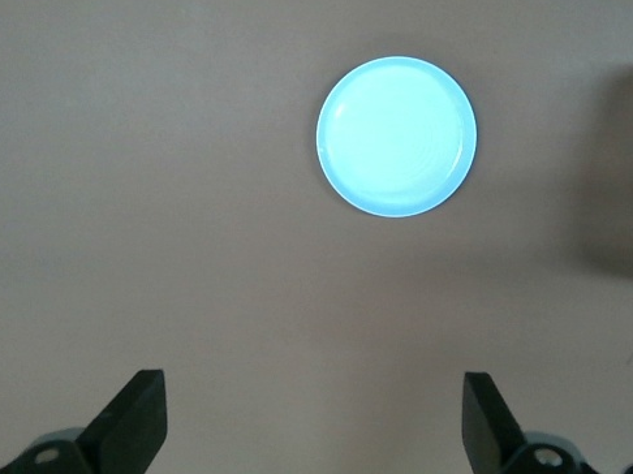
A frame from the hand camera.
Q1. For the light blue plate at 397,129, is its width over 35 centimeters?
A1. no

